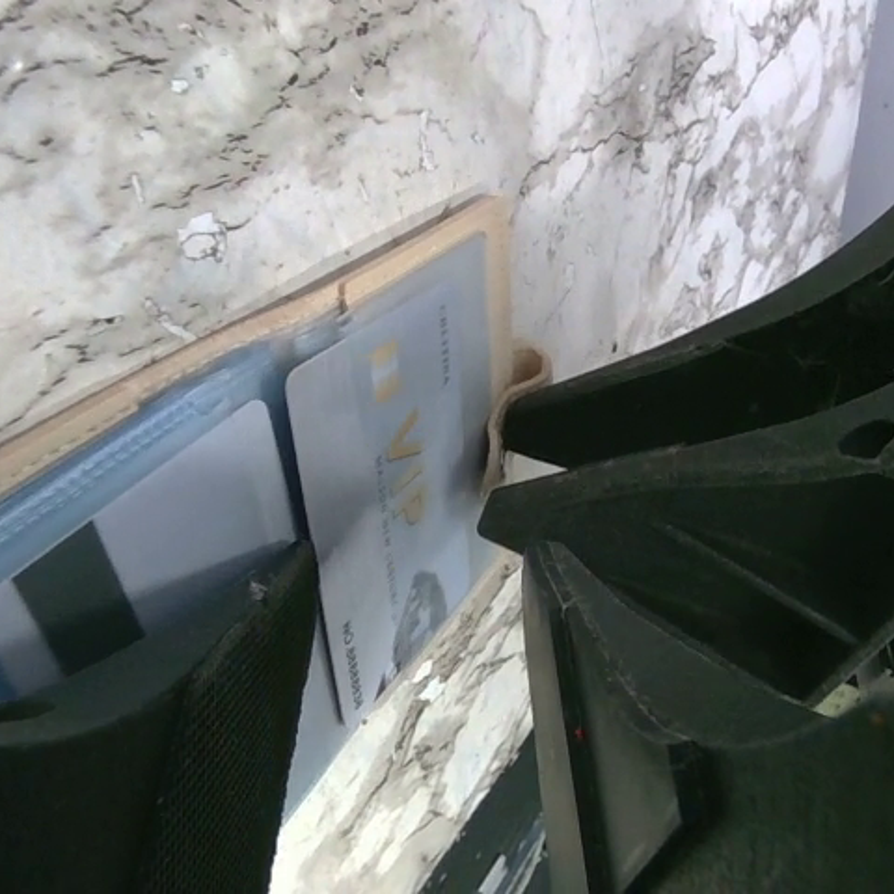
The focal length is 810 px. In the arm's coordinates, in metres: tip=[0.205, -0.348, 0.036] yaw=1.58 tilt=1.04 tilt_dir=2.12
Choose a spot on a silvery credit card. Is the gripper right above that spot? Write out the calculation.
Silvery credit card: pixel (388, 436)
Going straight down, the gripper lands at: (335, 527)
Gap right in the image: about 0.018 m
Gap up in the image: about 0.014 m
Image right, in the arm's axes = (cos(yaw), sin(yaw)) = (cos(1.58), sin(1.58)) = (-0.009, 1.000)
Image up, in the arm's axes = (-sin(yaw), cos(yaw)) = (-1.000, -0.009)
Move = gap right * image right + gap up * image up = 0.018 * (-0.009, 1.000) + 0.014 * (-1.000, -0.009) = (-0.014, 0.018) m
New position = tip + move = (0.205, -0.348) + (-0.014, 0.018) = (0.191, -0.330) m
Length of the move = sqrt((-0.014)^2 + 0.018^2) = 0.023 m
Lined up (within 0.02 m)? 0.023 >= 0.02, so no
